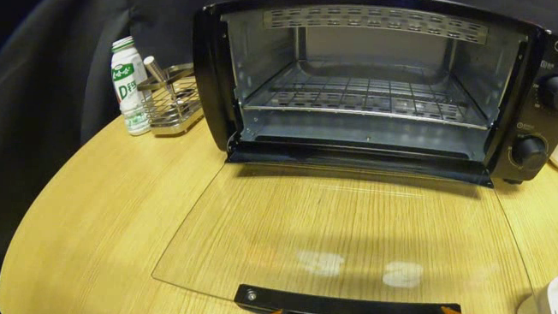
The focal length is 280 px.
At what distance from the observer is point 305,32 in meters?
0.382

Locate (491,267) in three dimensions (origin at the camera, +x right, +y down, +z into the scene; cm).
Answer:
(15.9, 9.4, 15.2)

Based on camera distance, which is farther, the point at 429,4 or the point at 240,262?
the point at 240,262

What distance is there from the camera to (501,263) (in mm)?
152

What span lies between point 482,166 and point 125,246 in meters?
0.355

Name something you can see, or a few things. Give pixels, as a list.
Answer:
- light wood-grain worktop (88, 244)

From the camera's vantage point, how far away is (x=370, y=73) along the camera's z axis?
0.388 m

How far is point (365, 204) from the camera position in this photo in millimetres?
230

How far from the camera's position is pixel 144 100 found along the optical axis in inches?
14.25

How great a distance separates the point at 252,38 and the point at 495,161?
26.6 cm

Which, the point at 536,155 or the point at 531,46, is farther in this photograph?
the point at 536,155

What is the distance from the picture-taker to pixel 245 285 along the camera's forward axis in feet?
0.561

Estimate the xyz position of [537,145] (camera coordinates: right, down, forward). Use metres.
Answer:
(0.213, -0.023, 0.163)

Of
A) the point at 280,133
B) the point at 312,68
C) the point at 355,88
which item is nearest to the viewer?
the point at 280,133

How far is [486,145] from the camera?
20.5 cm

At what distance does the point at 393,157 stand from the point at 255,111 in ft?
0.472

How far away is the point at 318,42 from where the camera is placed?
1.282ft

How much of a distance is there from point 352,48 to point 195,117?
0.250 meters
